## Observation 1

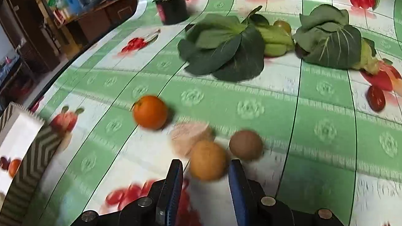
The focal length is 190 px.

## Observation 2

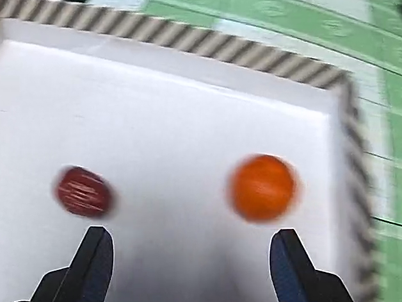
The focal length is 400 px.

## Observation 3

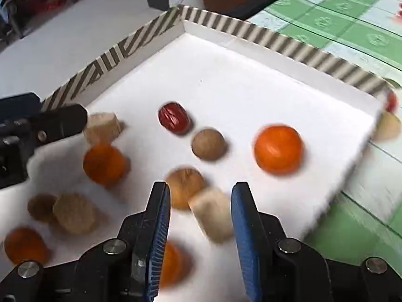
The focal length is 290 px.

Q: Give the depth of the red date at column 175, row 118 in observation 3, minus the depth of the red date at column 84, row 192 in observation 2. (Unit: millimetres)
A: 45 millimeters
